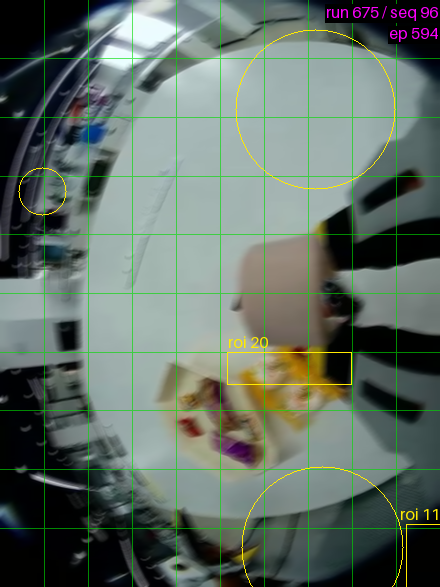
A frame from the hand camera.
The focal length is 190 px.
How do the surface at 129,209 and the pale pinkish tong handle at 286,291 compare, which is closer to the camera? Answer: The pale pinkish tong handle at 286,291.
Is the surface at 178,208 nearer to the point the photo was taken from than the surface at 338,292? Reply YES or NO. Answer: NO
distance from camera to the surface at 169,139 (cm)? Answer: About 32.2 cm from the camera.
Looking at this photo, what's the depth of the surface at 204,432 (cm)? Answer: Close to 26.0 cm.
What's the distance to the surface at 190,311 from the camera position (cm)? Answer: 27.4 cm, roughly.
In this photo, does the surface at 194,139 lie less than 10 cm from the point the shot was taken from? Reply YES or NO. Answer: NO
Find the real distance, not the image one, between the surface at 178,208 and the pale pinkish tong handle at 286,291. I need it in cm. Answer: I'd say 28.8 cm.
